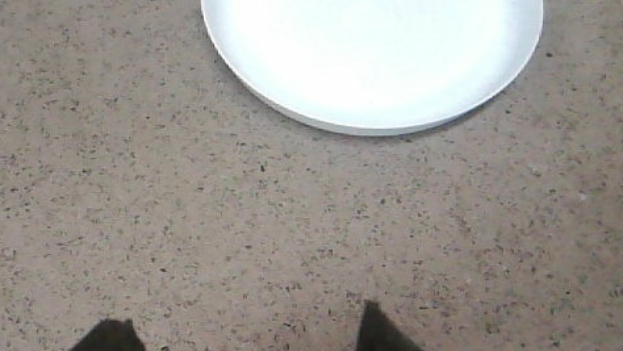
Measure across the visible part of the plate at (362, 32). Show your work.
True size ≈ 17.4 cm
Opposite edges: (209, 34), (539, 34)
Size in pixels = 539 - 209 = 330 px
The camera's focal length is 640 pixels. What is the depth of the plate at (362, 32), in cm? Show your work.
Distance from the camera = focal length · true size / size in pixels = 640 · 17.4 / 330 = 33.7 cm
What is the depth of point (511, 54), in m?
0.342
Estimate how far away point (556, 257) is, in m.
0.301
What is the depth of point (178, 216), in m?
0.315
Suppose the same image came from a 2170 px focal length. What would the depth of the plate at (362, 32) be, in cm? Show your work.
Distance from the camera = focal length · true size / size in pixels = 2170 · 17.4 / 330 = 114.4 cm
